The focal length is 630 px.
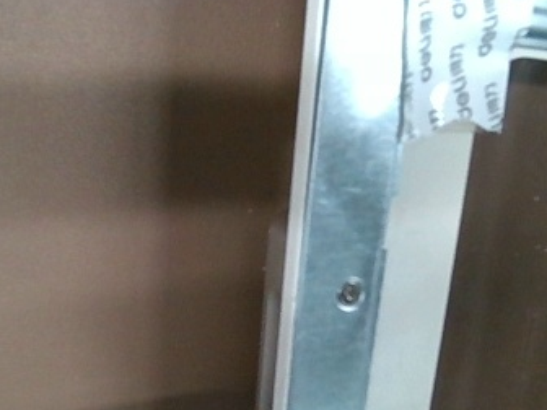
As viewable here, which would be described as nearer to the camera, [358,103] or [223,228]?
[358,103]

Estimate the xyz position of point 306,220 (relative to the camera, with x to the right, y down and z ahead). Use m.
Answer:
(0.007, 0.003, 0.123)

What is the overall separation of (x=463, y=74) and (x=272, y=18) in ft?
0.177

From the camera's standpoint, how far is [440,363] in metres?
0.201

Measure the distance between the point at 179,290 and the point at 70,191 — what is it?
1.50 inches

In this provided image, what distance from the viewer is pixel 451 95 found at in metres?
0.130

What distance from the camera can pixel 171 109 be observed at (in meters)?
0.155

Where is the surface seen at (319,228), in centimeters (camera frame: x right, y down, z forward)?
(0.9, 0.5, 12.4)

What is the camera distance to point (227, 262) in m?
0.169

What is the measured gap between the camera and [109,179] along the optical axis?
0.501 feet

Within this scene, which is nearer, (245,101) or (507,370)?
(245,101)

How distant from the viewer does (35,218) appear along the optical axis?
0.148m

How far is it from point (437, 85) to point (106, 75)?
0.075 meters

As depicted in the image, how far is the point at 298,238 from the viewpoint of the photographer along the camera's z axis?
0.124 m

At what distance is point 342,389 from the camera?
135 mm

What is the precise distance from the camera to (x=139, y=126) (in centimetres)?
15.3

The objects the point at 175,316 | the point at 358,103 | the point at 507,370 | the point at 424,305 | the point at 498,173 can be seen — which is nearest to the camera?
the point at 358,103

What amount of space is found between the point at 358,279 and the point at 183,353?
0.205ft

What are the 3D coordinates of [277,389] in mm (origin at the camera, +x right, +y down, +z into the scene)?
(1, 40, 132)

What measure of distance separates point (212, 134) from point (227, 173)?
0.035 feet

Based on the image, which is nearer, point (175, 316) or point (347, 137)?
point (347, 137)

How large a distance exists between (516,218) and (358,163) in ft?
0.320

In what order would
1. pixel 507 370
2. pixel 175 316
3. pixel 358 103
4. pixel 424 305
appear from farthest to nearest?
1. pixel 507 370
2. pixel 175 316
3. pixel 424 305
4. pixel 358 103
